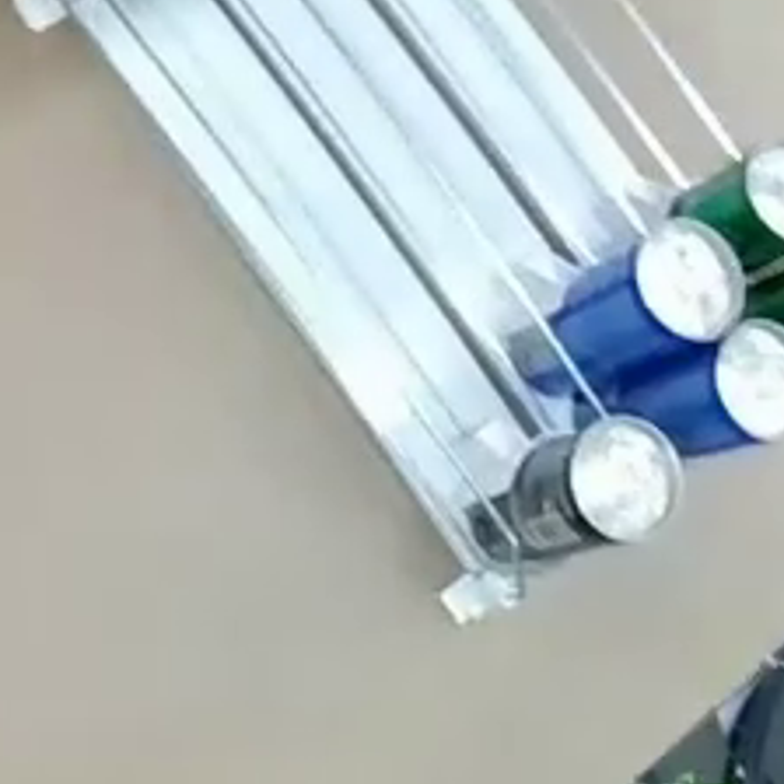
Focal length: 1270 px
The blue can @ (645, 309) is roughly 5.1 cm across.
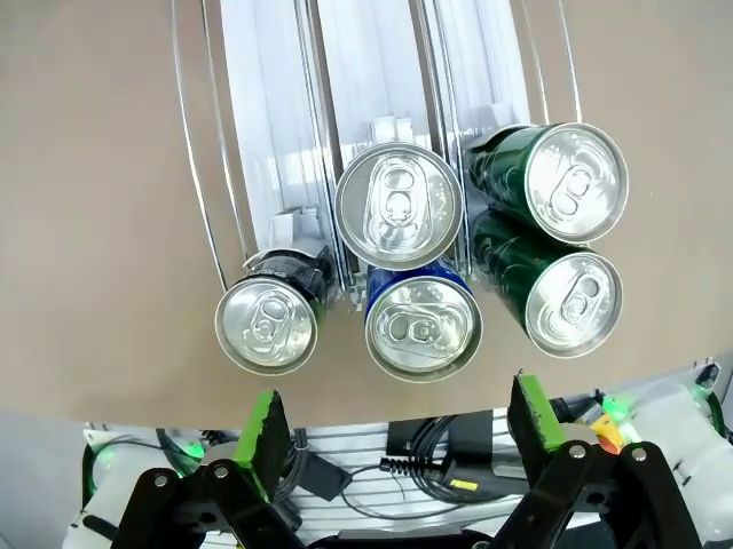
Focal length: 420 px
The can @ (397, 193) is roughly 5.0 cm across.
